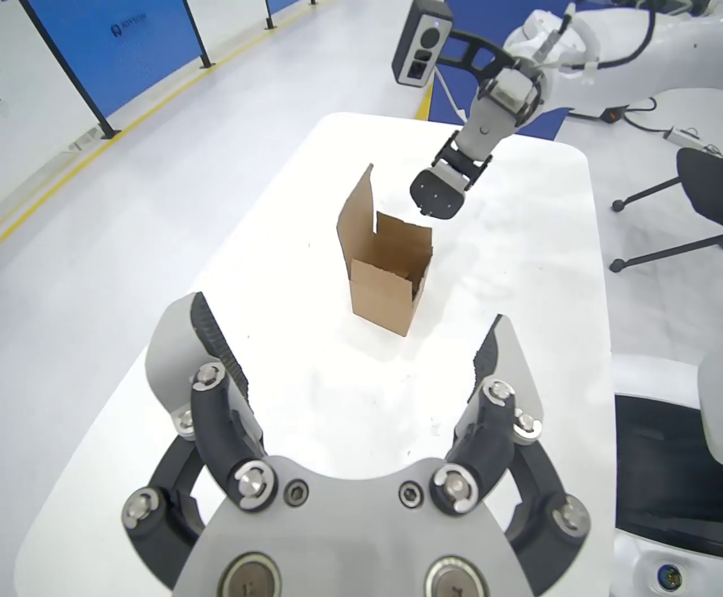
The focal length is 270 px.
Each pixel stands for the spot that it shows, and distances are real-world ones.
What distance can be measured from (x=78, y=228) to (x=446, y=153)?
2.211 meters

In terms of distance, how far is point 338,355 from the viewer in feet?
1.146

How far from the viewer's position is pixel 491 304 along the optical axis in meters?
0.372

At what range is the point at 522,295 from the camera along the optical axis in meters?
0.376

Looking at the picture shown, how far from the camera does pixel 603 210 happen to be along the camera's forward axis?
4.394ft

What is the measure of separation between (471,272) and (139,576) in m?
0.528

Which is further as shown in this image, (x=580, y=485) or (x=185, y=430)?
(x=580, y=485)

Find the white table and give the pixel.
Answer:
[525, 255]

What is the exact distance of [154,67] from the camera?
7.385ft

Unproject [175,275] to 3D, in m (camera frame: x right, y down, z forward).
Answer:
(-0.892, -0.154, 1.343)

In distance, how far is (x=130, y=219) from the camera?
1.565 meters

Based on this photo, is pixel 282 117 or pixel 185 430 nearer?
pixel 185 430

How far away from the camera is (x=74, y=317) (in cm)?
123.9

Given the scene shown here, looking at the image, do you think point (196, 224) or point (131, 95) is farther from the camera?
point (131, 95)

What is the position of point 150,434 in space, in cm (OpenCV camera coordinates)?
(-23.9, 15.3, 30.8)

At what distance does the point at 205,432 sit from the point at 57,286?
1.988m

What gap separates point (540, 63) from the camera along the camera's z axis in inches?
9.80

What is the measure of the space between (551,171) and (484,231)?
0.228m
